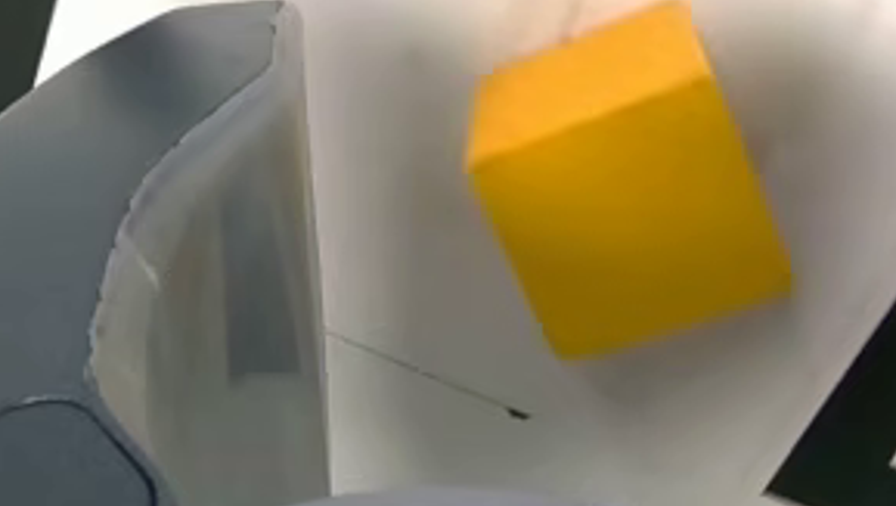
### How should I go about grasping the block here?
Align jaws with two opposite side faces.

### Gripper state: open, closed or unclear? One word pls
Unclear

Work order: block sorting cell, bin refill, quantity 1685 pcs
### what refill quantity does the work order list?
1685 pcs

### How wide must the gripper open to fit around the yellow cube located at x=627, y=175, in cm? Just the number.
3.9

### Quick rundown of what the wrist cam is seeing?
A yellow-orange cube sits on a pale surface, with a grey and translucent gripper part along the left edge. There's a thin dark line on the surface ending in a small dark speck. Something black pokes in at the lower right edge.

